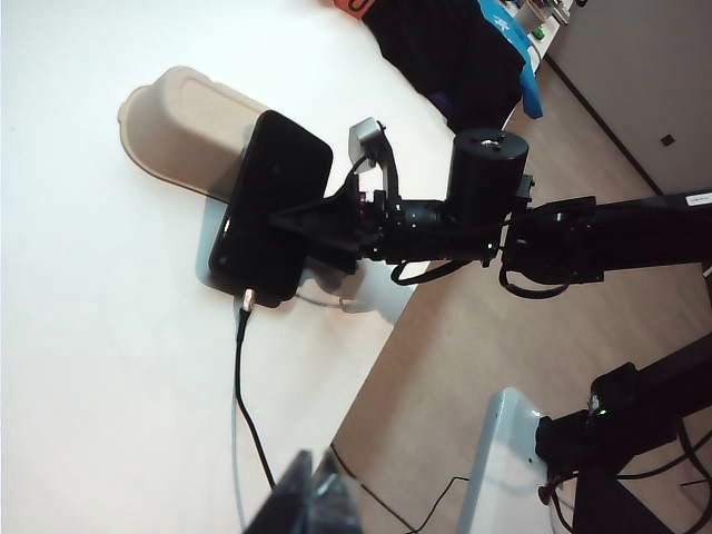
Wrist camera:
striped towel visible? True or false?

false

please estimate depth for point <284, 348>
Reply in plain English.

The camera sees point <284, 348> at a depth of 43.9 centimeters.

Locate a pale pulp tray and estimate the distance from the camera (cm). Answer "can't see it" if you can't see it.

<179, 127>, 41.9 centimeters

